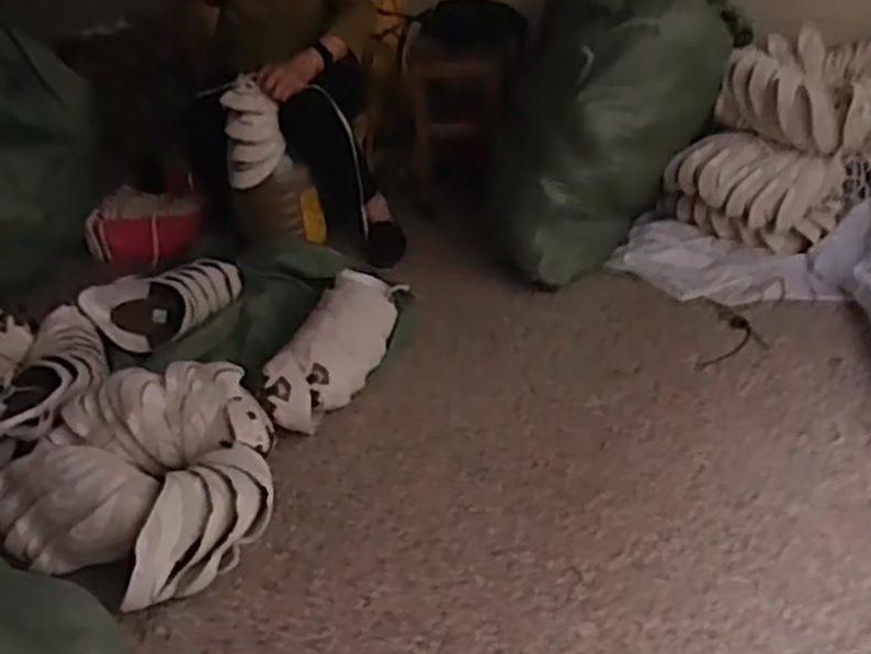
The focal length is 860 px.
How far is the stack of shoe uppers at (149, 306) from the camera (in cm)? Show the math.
Endpoints: (88, 318), (239, 270)
True size ~ 31.4 cm
Size in the image = sqrt((239 - 88)**2 + (318 - 270)**2) = 158 px
Distance = focal length * true size / size in the image = 860 * 31.4 / 158 = 170.9 cm
